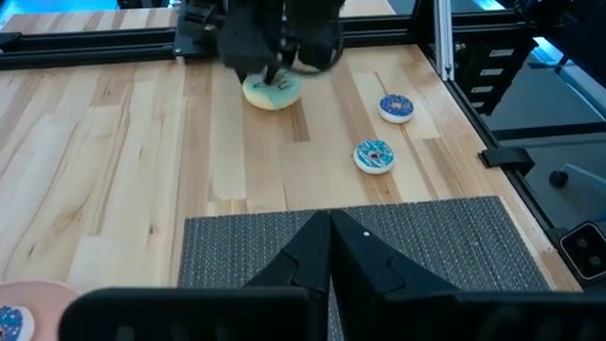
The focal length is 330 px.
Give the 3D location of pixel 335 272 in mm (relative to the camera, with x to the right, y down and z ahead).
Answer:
(9, 28, 90)

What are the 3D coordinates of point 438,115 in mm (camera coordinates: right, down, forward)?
(195, -80, 477)

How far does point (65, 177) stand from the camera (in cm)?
39.1

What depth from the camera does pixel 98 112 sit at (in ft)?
1.52

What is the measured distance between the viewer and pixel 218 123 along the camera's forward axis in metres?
0.46

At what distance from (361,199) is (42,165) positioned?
390mm

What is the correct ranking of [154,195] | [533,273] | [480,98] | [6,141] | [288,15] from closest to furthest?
[288,15] → [533,273] → [154,195] → [6,141] → [480,98]

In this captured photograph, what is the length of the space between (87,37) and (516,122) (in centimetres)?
189.2

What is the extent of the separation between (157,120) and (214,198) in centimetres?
16.3

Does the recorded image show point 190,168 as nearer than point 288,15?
No

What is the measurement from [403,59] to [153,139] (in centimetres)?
42.1

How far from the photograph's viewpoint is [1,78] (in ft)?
1.67

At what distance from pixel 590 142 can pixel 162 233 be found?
6.761 feet

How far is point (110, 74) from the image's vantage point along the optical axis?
0.52m

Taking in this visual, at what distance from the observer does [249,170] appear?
15.94 inches

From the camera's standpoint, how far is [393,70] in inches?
21.51

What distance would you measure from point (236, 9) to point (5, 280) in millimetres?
347

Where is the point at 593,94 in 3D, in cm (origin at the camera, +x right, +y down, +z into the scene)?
(164.3, -42.9, 186.6)

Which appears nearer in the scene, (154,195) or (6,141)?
(154,195)

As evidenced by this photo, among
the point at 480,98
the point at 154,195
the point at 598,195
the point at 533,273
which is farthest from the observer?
the point at 598,195

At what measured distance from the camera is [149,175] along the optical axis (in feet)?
1.30

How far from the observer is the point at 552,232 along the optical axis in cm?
35.5

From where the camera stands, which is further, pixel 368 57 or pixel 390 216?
pixel 368 57
